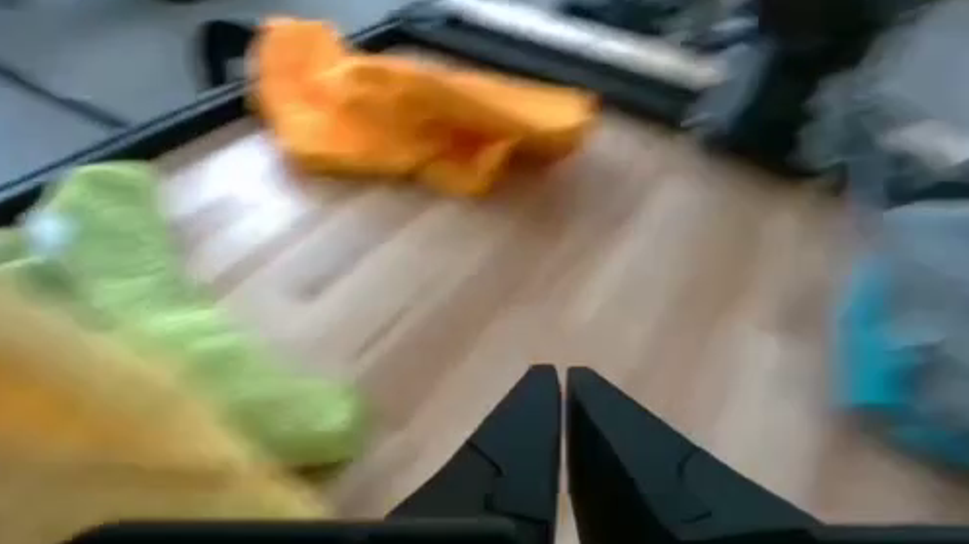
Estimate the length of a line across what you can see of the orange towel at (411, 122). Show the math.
Actual size: about 23.5 cm
Edges: (257, 81), (556, 161)
Size in pixels = sqrt((556 - 257)^2 + (161 - 81)^2) = 310 px
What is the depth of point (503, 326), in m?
0.348
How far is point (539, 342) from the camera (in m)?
0.342
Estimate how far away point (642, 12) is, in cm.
176.1
